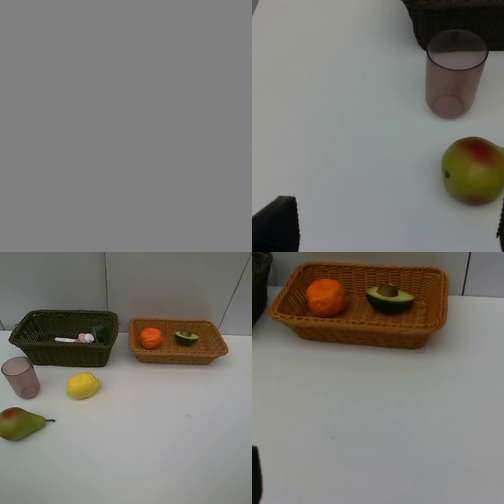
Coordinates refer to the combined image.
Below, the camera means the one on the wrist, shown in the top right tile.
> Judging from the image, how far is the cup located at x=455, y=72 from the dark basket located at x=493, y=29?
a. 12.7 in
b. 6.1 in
b
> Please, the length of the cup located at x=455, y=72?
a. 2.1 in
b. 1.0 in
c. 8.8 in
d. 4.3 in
d
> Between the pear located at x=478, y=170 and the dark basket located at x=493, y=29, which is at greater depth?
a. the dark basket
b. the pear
a
